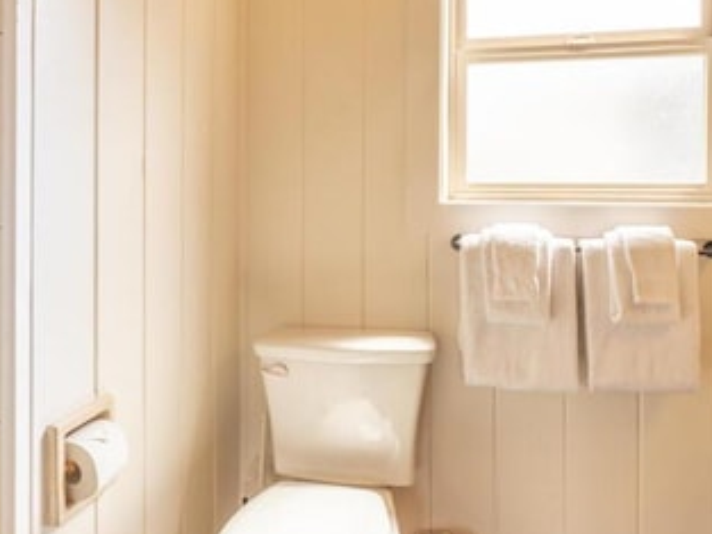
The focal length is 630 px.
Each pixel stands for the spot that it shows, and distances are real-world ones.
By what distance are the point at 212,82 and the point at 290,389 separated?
2.72ft

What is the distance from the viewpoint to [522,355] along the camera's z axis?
5.23ft

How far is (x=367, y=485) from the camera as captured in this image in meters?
1.69

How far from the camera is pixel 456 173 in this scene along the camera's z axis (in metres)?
1.80

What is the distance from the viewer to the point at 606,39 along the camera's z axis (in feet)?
5.53

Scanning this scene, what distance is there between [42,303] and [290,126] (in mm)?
962

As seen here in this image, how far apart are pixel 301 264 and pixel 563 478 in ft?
2.90

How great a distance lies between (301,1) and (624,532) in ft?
5.42

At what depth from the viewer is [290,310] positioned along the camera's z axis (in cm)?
184

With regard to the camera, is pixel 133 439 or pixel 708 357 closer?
pixel 133 439

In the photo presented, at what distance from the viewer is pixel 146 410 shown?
4.54 feet

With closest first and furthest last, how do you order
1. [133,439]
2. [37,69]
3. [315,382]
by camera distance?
[37,69]
[133,439]
[315,382]

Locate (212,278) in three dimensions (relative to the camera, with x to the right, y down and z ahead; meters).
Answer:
(-0.39, 0.02, 1.68)

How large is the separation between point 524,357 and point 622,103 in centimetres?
75

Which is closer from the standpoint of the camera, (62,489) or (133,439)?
(62,489)

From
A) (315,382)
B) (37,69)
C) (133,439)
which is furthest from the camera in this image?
(315,382)

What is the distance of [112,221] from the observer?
1.20m

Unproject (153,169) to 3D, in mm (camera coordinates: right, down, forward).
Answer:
(-452, -221, 1350)

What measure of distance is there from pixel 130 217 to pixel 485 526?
48.9 inches

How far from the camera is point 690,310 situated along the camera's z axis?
5.01 ft

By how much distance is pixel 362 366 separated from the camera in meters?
1.62

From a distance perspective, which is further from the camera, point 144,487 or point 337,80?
point 337,80

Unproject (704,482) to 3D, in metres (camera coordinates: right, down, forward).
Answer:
(0.85, 0.52, 1.69)
